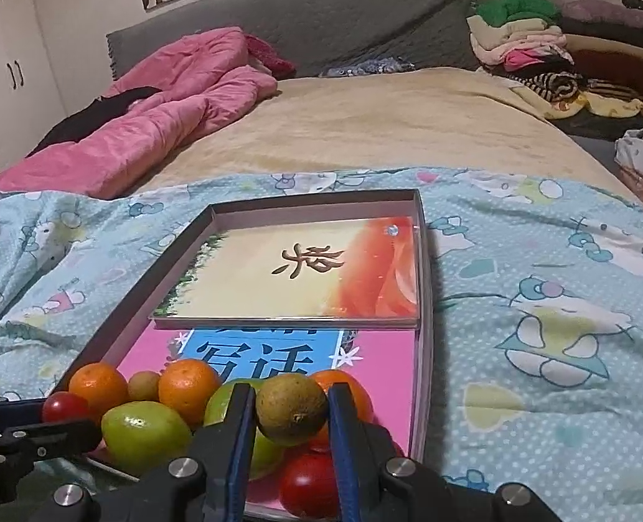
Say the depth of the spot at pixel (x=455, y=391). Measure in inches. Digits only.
7.6

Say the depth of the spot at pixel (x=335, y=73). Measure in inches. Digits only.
64.7

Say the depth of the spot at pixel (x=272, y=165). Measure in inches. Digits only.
22.7

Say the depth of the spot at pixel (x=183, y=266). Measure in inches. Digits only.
13.3

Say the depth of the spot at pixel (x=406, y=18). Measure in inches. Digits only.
63.3

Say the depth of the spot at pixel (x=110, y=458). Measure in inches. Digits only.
6.3

